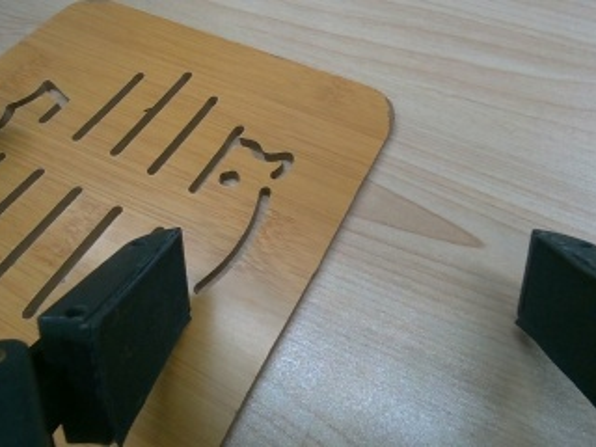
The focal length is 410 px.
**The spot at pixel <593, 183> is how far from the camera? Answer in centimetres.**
12.0cm

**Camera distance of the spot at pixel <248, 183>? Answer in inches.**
4.8in

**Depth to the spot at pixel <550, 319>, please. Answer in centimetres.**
7.6cm

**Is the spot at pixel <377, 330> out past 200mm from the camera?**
no

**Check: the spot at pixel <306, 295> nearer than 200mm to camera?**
yes

